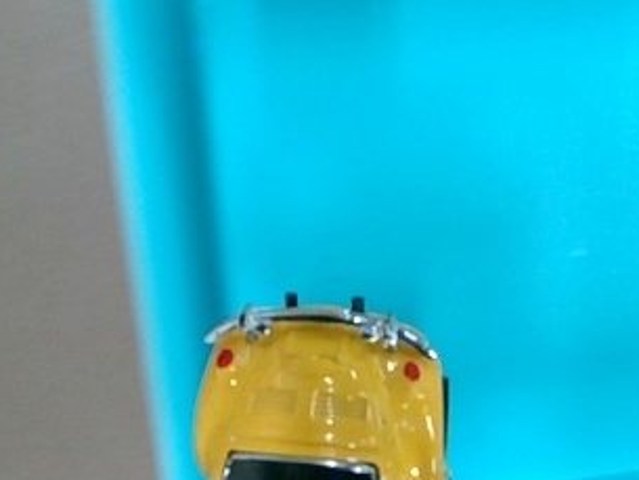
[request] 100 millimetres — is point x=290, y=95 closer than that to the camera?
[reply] nope
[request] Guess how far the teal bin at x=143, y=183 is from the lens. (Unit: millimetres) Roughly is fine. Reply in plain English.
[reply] 212 millimetres or so.
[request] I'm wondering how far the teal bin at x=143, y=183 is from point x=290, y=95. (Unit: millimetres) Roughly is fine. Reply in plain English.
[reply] approx 93 millimetres
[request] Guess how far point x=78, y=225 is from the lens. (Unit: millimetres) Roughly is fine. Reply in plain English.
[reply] About 300 millimetres from the camera.
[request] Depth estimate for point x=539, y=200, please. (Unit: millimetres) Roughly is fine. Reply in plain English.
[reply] Approximately 313 millimetres.
